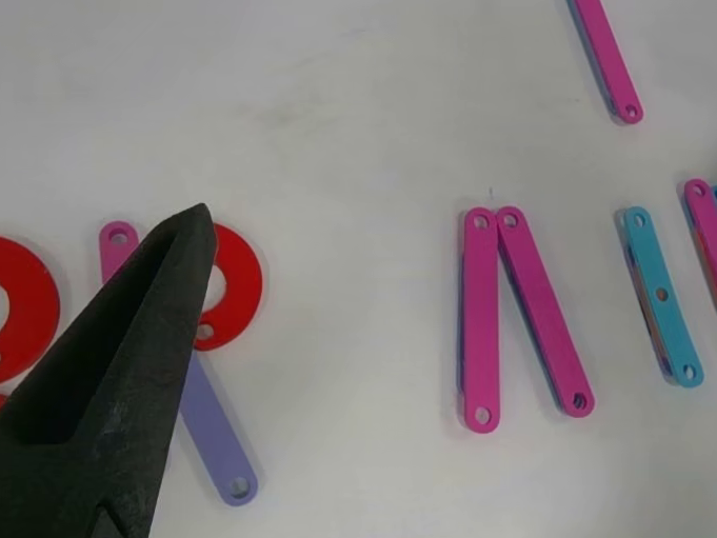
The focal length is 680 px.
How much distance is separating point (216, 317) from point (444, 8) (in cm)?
26.1

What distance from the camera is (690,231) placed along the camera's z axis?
0.440m

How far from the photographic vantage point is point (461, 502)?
13.81 inches

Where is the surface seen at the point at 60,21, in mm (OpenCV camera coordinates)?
(-162, -136, 386)

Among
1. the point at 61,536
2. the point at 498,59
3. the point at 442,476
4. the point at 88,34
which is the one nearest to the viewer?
the point at 61,536

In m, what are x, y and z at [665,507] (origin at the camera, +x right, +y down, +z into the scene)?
(0.176, 0.137, 0.374)

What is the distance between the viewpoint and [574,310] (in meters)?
0.402

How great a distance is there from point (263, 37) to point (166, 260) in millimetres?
340

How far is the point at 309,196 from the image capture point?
386mm

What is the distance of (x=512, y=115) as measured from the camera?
438 millimetres

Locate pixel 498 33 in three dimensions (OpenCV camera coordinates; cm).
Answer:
(9.7, -16.3, 45.8)

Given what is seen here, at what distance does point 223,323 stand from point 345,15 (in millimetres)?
215

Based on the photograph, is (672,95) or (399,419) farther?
(672,95)

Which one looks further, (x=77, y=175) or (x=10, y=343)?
(x=77, y=175)

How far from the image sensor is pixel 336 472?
342 millimetres

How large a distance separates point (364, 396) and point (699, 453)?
20.8 cm

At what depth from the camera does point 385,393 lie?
1.182 feet

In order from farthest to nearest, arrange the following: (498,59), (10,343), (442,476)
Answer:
(498,59)
(442,476)
(10,343)

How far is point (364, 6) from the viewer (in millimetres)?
438

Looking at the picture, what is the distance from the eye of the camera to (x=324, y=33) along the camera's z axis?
16.71 inches

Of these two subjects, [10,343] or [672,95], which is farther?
[672,95]

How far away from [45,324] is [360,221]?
16.6 cm

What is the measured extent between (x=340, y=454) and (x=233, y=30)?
0.252 metres
